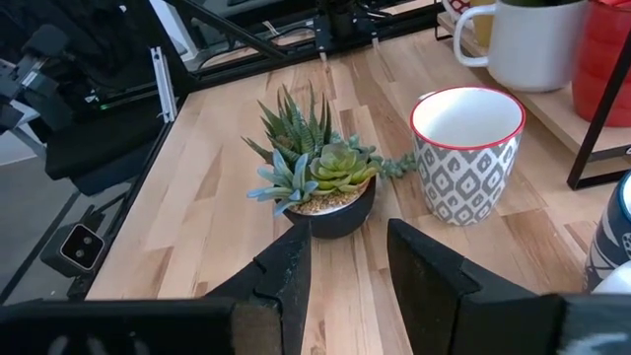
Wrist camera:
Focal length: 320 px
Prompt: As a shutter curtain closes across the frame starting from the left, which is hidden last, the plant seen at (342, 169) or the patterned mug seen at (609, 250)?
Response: the patterned mug

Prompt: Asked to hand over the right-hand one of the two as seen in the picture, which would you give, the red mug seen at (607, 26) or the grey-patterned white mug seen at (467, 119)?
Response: the red mug

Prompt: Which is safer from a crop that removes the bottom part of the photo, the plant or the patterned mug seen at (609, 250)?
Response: the plant

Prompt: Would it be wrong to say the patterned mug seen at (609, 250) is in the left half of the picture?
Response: yes

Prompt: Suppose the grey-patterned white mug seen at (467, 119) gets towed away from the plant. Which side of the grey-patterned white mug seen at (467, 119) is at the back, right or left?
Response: left

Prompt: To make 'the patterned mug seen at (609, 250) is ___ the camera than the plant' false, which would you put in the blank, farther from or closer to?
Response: farther from

